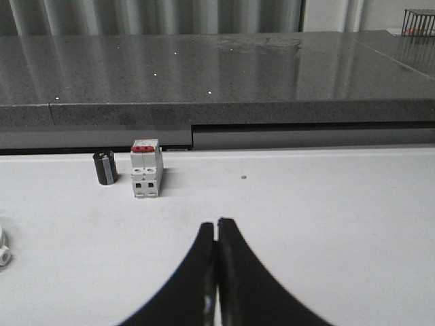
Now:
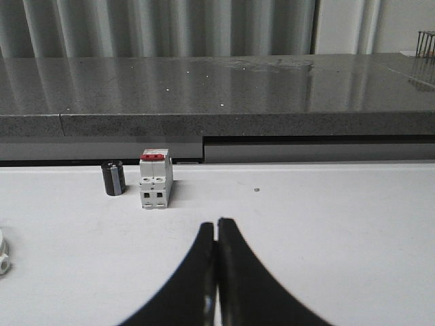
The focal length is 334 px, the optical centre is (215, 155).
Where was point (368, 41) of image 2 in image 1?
[355, 19]
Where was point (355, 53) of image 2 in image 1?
[343, 30]
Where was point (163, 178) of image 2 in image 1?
[153, 169]
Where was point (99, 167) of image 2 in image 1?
[91, 156]
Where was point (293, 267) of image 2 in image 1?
[276, 253]
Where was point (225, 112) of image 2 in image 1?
[213, 101]
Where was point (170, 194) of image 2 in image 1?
[161, 183]
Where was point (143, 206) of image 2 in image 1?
[135, 196]
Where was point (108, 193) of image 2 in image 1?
[100, 183]
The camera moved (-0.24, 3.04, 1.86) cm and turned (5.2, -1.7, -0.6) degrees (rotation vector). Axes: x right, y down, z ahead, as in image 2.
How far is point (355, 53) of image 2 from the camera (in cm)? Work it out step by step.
Match in image 1: (343, 30)
Lens distortion: small
Corrected for the turn = (343, 30) rotated by (-5.2, 1.7, 0.6) degrees = (352, 64)
Disparity in y = 64 - 53 = 11 px
Pixels from centre = 64 - 155 = -91 px
Depth = (focal length * move down - pixels from centre * move ahead) / disparity = (334 * 3.04 - (-91) * 1.86) / 11 = (1015.36 - (-169.26)) / 11 = 1184.62 / 11 = 107.7 cm
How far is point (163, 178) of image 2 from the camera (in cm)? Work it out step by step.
Match in image 1: (153, 169)
Lens distortion: small
Corrected for the turn = (153, 169) rotated by (-5.2, 1.7, 0.6) degrees = (162, 199)
Disparity in y = 199 - 178 = 21 px
Pixels from centre = 199 - 155 = 44 px
Depth = (focal length * move down - pixels from centre * move ahead) / disparity = (334 * 3.04 - 44 * 1.86) / 21 = (1015.36 - 81.84) / 21 = 933.52 / 21 = 44.5 cm
